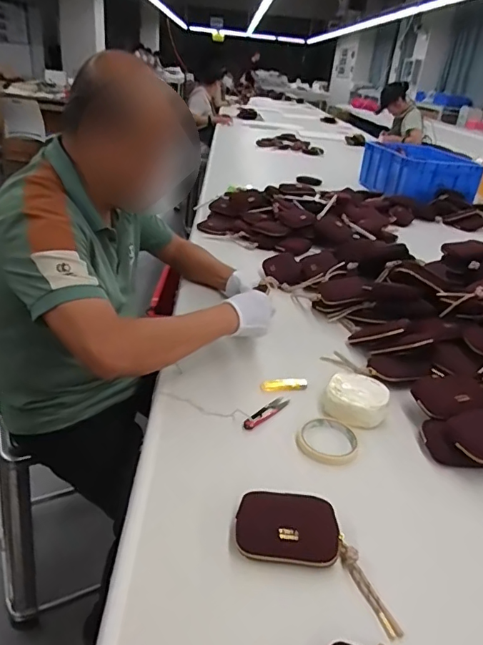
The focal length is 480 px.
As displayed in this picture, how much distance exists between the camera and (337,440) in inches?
28.00

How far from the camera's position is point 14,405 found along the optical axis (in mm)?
962

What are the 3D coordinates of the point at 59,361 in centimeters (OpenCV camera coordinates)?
(-35.6, 7.6, 93.8)

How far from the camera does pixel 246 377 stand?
82.3cm

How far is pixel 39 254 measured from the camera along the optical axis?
2.428 ft

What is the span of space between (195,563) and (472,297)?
28.47 inches

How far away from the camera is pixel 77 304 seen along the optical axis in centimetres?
71.2

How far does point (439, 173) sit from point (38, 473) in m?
1.94

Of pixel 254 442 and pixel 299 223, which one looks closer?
pixel 254 442

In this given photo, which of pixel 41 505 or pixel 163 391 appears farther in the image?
pixel 41 505

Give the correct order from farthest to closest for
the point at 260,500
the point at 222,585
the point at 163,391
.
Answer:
1. the point at 163,391
2. the point at 260,500
3. the point at 222,585

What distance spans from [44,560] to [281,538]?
1.24 metres

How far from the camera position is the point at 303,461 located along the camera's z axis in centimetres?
67.6

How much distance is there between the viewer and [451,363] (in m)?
0.87

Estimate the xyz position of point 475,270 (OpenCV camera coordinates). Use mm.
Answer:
(555, -123, 1137)

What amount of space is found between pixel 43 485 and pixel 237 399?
106.3 cm

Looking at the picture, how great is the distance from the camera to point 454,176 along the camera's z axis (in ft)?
6.72

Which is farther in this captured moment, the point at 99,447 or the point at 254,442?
the point at 99,447

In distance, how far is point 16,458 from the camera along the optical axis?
105.3 centimetres

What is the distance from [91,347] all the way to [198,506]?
0.27 metres

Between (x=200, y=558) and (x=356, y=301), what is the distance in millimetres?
669

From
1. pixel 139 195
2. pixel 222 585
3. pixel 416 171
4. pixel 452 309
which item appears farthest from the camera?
pixel 416 171

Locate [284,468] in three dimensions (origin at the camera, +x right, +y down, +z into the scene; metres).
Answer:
(0.059, 0.200, 0.661)
